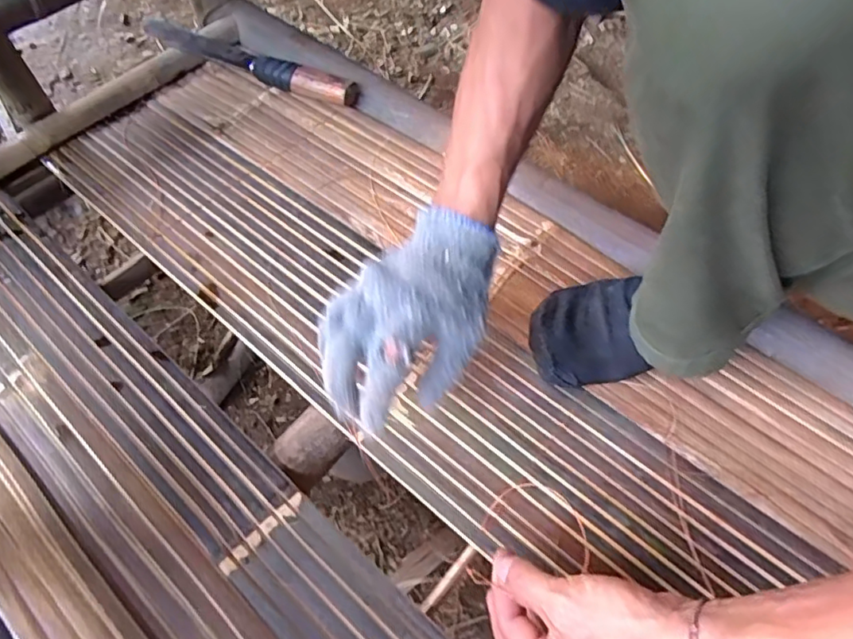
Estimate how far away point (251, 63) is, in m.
0.725
